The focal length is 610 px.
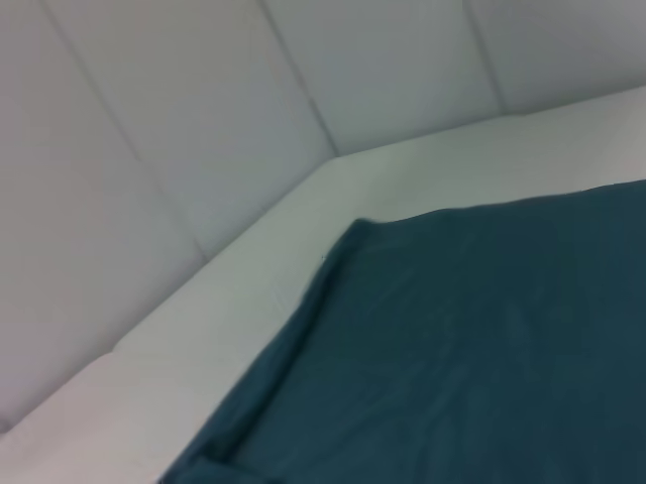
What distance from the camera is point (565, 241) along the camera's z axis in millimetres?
567

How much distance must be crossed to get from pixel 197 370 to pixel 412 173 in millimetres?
449

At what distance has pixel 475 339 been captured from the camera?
497 mm

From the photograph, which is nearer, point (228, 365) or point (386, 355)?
point (386, 355)

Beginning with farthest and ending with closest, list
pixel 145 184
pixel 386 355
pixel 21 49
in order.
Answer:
1. pixel 145 184
2. pixel 21 49
3. pixel 386 355

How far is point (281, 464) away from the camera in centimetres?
46.9

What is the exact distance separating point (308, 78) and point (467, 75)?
0.324 m

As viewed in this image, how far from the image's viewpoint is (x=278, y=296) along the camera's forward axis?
29.57 inches

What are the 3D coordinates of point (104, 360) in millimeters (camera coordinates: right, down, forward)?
(-299, 155, 822)

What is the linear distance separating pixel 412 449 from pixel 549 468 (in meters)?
0.095

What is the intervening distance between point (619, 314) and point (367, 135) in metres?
0.767

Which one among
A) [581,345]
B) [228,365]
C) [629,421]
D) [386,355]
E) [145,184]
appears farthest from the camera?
[145,184]

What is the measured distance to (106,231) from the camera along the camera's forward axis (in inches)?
34.75

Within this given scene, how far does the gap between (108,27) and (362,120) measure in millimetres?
464

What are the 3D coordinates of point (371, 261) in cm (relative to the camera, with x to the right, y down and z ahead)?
(5.0, 2.0, 70.7)

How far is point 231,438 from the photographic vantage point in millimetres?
517

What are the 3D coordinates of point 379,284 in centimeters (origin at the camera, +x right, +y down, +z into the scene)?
(5.4, 4.3, 65.2)

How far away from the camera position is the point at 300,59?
1150 mm

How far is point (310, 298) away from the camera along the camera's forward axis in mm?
665

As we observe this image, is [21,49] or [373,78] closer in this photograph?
[21,49]

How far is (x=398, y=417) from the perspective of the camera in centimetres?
45.6

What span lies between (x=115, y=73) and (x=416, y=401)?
690 millimetres

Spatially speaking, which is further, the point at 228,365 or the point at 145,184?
the point at 145,184
